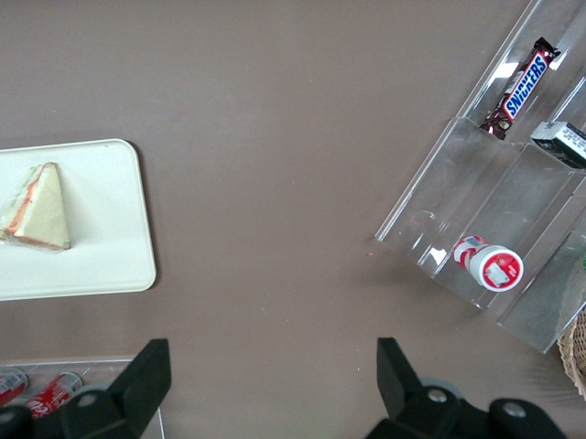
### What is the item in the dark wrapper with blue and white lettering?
It is a wrapped chocolate bar.

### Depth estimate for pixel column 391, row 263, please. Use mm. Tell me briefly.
Somewhere near 606 millimetres.

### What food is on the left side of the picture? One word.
Sandwich

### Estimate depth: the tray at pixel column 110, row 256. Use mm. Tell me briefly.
That's 630 millimetres.

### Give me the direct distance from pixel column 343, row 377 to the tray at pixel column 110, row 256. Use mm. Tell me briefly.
About 459 millimetres apart.

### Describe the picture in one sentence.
Above a grey-brown surface, black gripper fingers are at the bottom edge, with a wrapped sandwich on a white tray at left, red cans in a clear container at lower left, and a clear divided organizer holding a candy bar, a small black and white box and a white and red container at right.

